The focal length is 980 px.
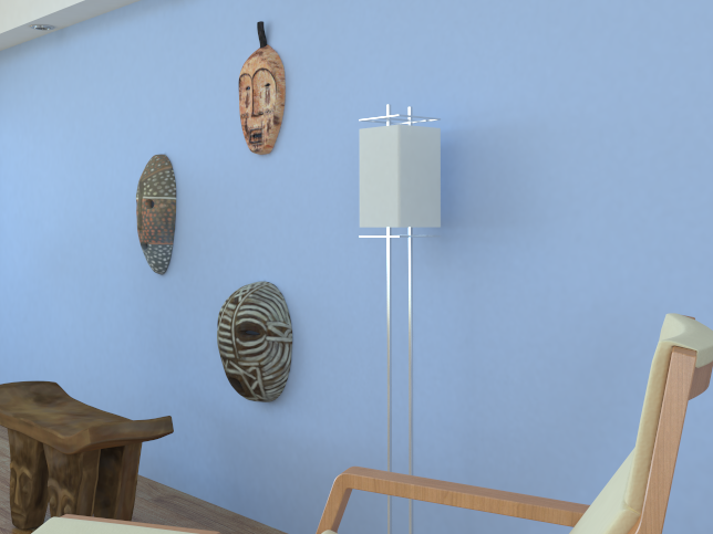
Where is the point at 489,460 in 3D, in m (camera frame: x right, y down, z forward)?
(0.40, 0.57, 2.96)

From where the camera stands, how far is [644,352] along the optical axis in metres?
2.55

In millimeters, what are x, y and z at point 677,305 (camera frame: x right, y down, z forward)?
(800, 96, 2479)

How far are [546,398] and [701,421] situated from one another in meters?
0.47

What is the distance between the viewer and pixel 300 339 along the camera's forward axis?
11.9 feet

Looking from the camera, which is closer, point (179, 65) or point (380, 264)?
point (380, 264)

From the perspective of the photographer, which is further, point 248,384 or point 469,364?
point 248,384

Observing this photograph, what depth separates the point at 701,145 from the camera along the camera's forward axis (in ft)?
7.91

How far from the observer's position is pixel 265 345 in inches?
143

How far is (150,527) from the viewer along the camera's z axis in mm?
2389

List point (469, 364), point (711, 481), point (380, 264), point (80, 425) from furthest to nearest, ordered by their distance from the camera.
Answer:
point (80, 425)
point (380, 264)
point (469, 364)
point (711, 481)

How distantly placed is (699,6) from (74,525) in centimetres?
199

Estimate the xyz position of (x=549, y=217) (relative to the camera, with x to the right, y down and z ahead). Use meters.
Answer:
(0.54, -0.14, 2.76)

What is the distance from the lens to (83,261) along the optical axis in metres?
4.97

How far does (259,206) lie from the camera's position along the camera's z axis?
3804 mm

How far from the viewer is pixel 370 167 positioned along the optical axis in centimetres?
295

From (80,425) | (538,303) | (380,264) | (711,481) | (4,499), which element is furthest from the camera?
(4,499)

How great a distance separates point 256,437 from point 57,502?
2.55 ft

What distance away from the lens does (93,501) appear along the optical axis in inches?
136

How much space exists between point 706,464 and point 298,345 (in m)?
1.62

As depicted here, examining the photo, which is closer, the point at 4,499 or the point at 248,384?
the point at 248,384

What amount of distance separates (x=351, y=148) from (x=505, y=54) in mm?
726

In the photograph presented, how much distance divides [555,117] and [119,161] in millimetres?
2561
